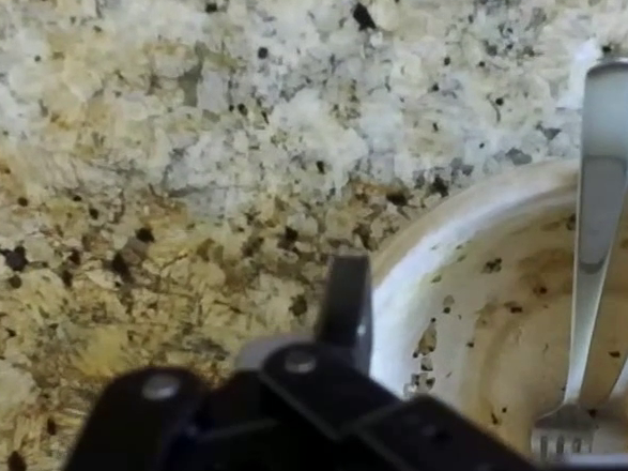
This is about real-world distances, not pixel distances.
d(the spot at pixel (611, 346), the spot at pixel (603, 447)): 0.04 m
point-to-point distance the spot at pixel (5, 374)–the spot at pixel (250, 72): 0.18 m
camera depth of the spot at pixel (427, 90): 0.29 m
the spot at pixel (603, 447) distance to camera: 0.30 m
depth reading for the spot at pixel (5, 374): 0.37 m
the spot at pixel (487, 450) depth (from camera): 0.09 m
